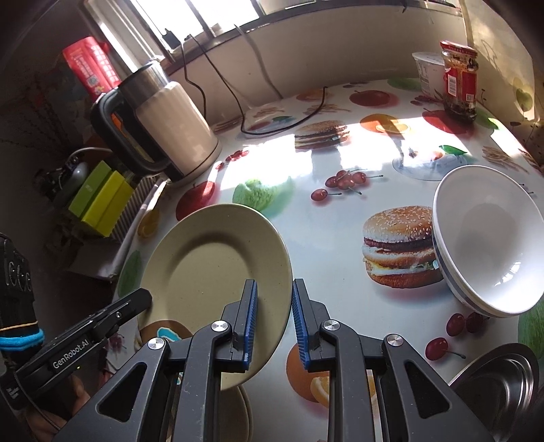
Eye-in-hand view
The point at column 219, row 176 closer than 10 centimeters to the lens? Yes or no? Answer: no
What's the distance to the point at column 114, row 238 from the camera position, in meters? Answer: 0.359
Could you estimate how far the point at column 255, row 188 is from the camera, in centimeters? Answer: 27.6
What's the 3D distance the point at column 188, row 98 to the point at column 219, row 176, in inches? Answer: 6.6
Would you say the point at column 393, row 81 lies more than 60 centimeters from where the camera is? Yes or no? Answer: no
